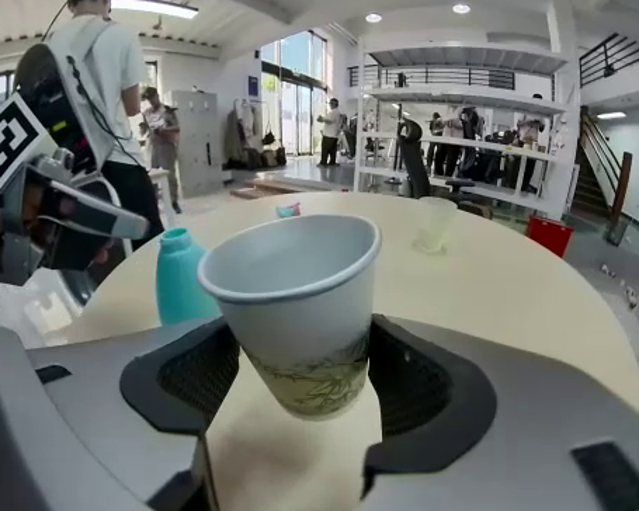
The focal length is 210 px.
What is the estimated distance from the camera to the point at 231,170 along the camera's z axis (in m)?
4.159

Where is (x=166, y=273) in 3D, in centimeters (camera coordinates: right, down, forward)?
(-12.1, 1.8, 14.6)

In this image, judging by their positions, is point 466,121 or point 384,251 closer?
point 384,251

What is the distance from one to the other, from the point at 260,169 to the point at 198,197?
1.615 metres

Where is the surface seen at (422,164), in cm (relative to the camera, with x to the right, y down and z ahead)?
(80.7, -67.0, 146.4)

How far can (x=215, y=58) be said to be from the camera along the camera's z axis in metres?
2.747

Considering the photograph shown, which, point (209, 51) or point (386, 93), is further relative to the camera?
point (209, 51)

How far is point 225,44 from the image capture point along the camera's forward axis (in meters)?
2.511

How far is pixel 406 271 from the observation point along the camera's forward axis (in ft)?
1.229

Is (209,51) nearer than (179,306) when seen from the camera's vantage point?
No

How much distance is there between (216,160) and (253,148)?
1.037m

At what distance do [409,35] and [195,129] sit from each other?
7205mm

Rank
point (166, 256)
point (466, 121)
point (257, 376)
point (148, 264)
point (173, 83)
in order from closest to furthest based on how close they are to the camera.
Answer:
point (166, 256) < point (257, 376) < point (148, 264) < point (466, 121) < point (173, 83)

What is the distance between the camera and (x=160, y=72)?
2.202 m

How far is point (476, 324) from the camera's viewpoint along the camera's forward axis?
262 mm

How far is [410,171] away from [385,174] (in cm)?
69.6

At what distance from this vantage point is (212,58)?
2.720 m

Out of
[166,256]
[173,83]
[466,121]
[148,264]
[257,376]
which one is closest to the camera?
[166,256]

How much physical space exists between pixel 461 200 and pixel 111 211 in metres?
1.649

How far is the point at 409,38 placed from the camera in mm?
4406

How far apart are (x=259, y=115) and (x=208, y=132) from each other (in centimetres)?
144.5

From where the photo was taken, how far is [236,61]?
10.302 feet

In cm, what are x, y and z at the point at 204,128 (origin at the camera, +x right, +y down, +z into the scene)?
(-203.7, -219.6, 297.5)
